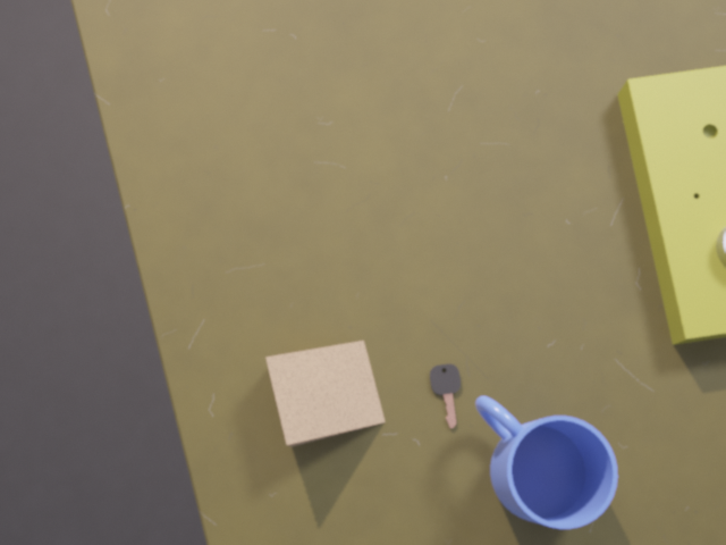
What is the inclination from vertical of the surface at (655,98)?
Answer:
90°
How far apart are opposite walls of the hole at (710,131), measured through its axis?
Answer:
1.3 cm
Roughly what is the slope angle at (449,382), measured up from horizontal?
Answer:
0°
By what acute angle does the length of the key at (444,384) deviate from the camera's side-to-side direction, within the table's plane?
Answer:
83°
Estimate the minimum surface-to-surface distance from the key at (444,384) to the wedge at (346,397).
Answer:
4.3 cm
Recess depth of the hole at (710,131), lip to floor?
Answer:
0.7 cm
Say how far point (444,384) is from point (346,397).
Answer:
7.9 cm
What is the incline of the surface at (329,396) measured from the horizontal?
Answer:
31°
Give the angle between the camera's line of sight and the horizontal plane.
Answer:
78°
